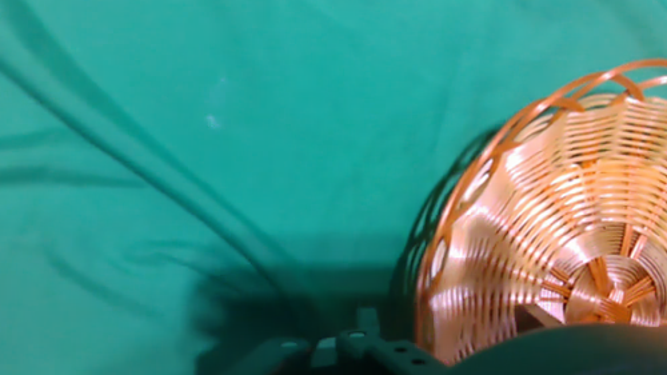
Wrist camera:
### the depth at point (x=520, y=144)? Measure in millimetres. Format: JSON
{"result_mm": 248}

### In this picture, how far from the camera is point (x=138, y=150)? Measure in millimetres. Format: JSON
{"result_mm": 246}

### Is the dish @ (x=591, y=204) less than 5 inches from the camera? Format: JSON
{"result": false}

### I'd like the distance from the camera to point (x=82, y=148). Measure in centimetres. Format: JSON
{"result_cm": 24.5}

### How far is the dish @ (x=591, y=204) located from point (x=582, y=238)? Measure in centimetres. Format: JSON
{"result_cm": 1.6}

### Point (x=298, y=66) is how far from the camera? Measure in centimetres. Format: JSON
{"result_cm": 26.1}

